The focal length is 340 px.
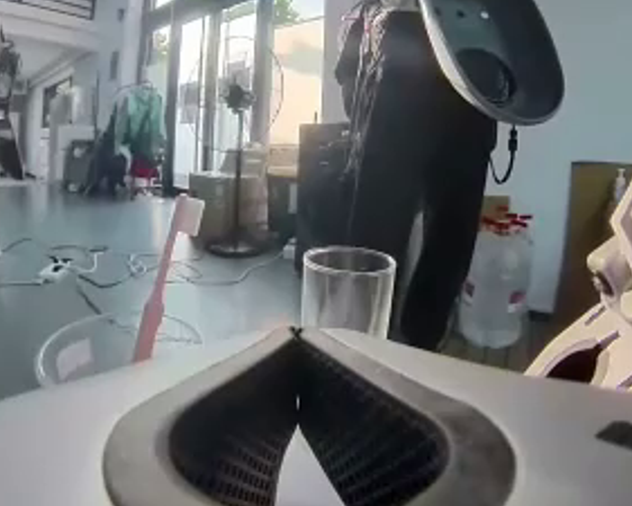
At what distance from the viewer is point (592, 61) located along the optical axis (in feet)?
4.968

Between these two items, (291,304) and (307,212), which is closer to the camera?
(291,304)

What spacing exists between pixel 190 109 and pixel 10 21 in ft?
11.462

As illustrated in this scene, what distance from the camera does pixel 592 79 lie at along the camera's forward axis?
1550 mm

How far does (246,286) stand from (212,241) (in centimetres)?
80.1

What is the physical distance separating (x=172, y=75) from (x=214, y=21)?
1.012 meters

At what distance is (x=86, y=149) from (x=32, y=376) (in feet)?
14.671

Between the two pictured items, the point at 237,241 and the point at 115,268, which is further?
the point at 237,241

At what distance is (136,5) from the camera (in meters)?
3.899

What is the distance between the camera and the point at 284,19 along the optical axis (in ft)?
9.660

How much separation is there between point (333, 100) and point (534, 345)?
86.21 inches

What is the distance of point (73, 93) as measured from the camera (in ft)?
15.343

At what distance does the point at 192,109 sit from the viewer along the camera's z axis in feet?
12.611

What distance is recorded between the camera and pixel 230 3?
317.4 cm

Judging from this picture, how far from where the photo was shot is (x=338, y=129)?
63.51 inches

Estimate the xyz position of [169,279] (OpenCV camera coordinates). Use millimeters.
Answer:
(-778, 168, 1769)

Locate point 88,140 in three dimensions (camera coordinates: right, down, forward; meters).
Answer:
(-3.367, -1.512, 4.196)

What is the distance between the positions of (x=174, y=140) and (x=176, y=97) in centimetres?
59.5

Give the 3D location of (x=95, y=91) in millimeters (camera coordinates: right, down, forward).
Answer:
(-3532, -2415, 4323)

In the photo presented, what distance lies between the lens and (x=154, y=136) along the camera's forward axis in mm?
3859

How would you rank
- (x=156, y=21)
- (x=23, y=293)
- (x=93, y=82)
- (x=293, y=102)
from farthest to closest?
(x=93, y=82)
(x=156, y=21)
(x=293, y=102)
(x=23, y=293)

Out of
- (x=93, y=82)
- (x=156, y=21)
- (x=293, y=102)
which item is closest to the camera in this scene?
(x=293, y=102)

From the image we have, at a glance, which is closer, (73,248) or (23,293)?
(23,293)
